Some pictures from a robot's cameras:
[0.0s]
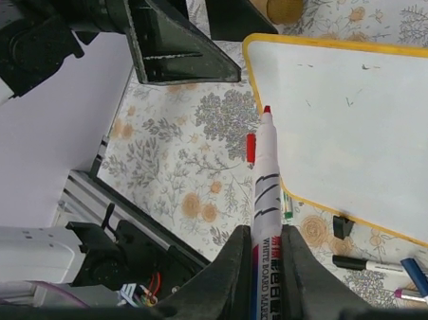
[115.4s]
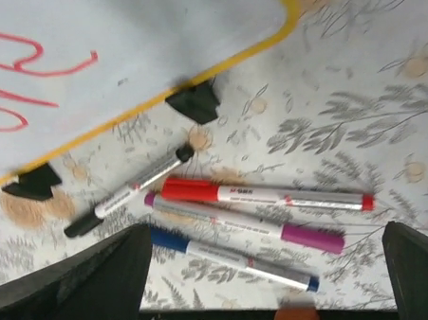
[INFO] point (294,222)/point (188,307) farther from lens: point (188,307)
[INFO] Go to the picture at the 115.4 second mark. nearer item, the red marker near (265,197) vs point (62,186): the red marker near (265,197)
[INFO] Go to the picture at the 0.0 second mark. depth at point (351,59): 32 cm
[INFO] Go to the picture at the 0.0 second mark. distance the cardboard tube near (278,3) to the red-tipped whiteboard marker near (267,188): 45 cm
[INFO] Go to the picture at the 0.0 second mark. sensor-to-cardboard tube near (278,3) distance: 54 cm
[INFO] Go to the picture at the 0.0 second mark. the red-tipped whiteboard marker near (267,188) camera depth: 14 cm
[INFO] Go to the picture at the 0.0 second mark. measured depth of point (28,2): 39 cm
